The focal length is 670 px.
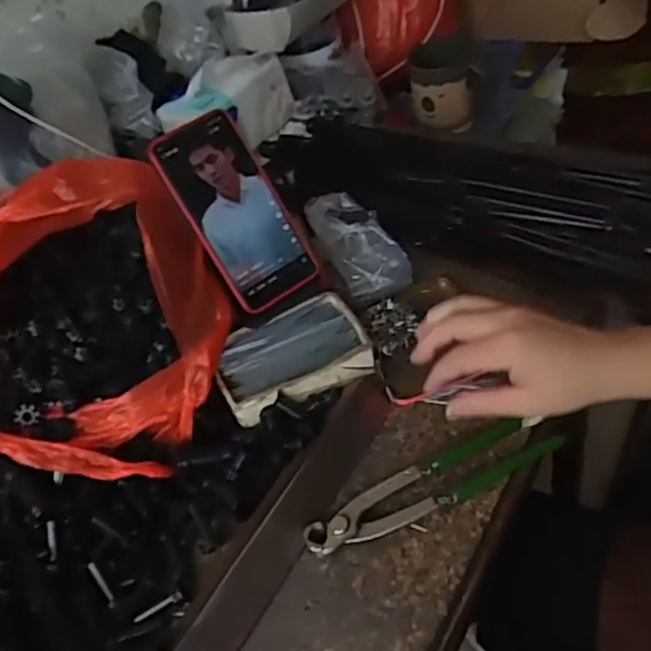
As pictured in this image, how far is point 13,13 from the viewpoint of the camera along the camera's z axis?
0.77 m

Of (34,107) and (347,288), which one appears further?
(34,107)

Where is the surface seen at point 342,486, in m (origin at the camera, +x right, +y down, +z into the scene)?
(0.013, 0.124, 0.516)

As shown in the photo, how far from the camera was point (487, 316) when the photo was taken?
1.472ft

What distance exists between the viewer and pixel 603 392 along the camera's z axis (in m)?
0.42

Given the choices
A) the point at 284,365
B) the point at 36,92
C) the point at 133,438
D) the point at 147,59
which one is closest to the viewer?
the point at 133,438

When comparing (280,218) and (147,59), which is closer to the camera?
(280,218)

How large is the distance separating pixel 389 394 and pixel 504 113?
1.924ft

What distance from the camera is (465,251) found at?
645 mm

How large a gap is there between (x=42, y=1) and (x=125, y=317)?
47.8 centimetres

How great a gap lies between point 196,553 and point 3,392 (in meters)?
0.19

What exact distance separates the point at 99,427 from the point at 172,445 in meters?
0.06

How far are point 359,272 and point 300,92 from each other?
1.205 feet

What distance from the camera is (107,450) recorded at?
0.51 m

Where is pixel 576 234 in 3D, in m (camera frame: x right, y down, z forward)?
(0.229, -0.083, 0.610)

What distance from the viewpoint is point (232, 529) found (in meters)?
0.50

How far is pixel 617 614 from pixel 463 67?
0.65 meters

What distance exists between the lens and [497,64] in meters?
1.10

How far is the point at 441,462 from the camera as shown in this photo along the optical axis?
496 mm

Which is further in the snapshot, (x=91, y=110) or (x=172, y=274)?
(x=91, y=110)

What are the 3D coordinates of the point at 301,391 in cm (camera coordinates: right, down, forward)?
(-2.0, 5.5, 55.5)

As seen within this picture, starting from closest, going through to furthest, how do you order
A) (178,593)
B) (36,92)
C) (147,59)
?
(178,593) < (36,92) < (147,59)

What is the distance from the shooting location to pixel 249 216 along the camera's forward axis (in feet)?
1.88
